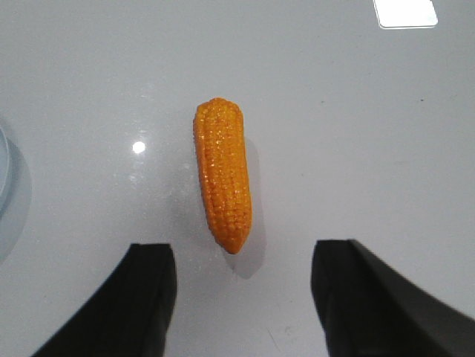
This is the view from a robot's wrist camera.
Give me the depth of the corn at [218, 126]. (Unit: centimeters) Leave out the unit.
30.8
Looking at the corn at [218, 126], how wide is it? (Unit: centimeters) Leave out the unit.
3.9
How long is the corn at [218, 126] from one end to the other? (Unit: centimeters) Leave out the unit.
13.4
